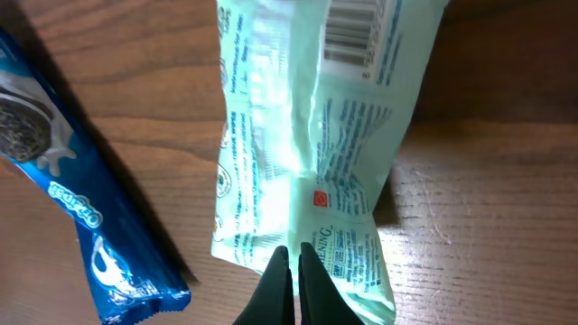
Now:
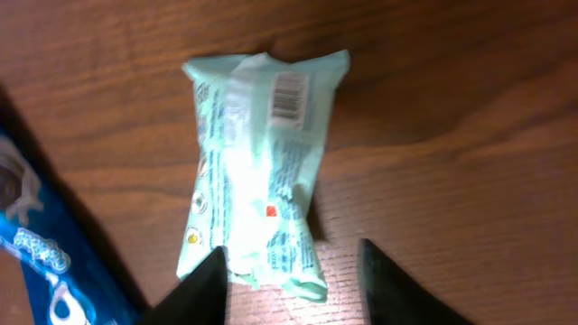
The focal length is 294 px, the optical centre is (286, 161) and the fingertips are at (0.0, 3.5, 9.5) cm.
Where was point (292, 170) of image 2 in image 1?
[353, 148]
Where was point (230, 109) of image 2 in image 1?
[257, 49]
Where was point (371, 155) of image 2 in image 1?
[495, 133]
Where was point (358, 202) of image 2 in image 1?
[454, 201]
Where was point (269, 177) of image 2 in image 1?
[318, 152]
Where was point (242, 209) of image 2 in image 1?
[278, 195]
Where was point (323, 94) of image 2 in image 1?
[419, 17]
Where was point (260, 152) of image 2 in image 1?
[305, 115]
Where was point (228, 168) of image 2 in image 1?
[257, 138]
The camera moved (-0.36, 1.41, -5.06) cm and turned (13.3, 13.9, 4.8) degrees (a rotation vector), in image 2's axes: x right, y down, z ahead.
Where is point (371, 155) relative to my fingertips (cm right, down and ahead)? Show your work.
In image 1: (495, 133)
Lens distortion: small
Corrected for the turn = (495, 133) rotated by (-13.3, -13.9, -4.8) degrees = (402, 188)
Parallax in y = 188 - 155 = 33 px
Pixels from centre = 188 - 161 = 27 px
Depth = (focal length × move down - pixels from centre × move ahead) / parallax = (294 × 1.41 - 27 × (-5.06)) / 33 = (414.54 - (-136.62)) / 33 = 551.16 / 33 = 16.7 cm
Right of the camera = (x - centre x) × depth / focal length = (371 - 286) × 16.7 / 294 = 4.8 cm
Down from the camera = (y - centre y) × depth / focal length = (155 - 161) × 16.7 / 294 = -0.3 cm
Offset = (right, down, depth) - fingertips = (4.8, -0.3, 16.7) - (0.0, 3.5, 9.5) = (4.8, -3.8, 7.2) cm
Would closing now pinch that exact spot? no
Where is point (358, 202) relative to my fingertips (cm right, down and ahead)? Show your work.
In image 1: (454, 201)
Lens distortion: small
Corrected for the turn = (454, 201) rotated by (-13.3, -13.9, -4.8) degrees = (381, 255)
Parallax in y = 255 - 202 = 53 px
Pixels from centre = 255 - 161 = 94 px
Depth = (focal length × move down - pixels from centre × move ahead) / parallax = (294 × 1.41 - 94 × (-5.06)) / 53 = (414.54 - (-475.64)) / 53 = 890.18 / 53 = 16.8 cm
Right of the camera = (x - centre x) × depth / focal length = (358 - 286) × 16.8 / 294 = 4.1 cm
Down from the camera = (y - centre y) × depth / focal length = (202 - 161) × 16.8 / 294 = 2.3 cm
Offset = (right, down, depth) - fingertips = (4.1, 2.3, 16.8) - (0.0, 3.5, 9.5) = (4.1, -1.2, 7.3) cm
Would closing now pinch that exact spot? no
